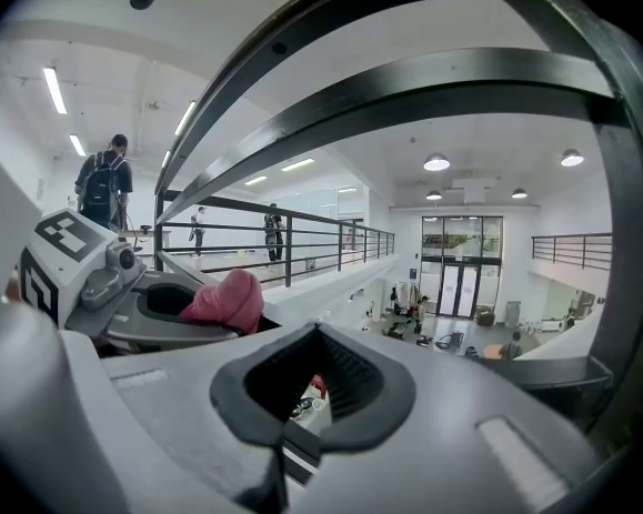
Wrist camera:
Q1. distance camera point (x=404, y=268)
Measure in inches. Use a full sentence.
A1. The range from the camera to point (x=404, y=268) is 260.8in.

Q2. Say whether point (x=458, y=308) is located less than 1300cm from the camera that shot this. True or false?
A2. True.

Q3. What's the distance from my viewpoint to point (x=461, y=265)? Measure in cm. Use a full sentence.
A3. The distance from the camera to point (x=461, y=265) is 562.9cm.

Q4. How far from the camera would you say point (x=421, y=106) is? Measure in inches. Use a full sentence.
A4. Point (x=421, y=106) is at a depth of 4.3in.

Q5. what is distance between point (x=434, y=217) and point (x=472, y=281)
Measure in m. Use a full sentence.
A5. A straight line from point (x=434, y=217) to point (x=472, y=281) would be 3.029m long.

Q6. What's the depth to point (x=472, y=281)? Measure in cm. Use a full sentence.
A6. In this image, the depth of point (x=472, y=281) is roughly 541.9cm.

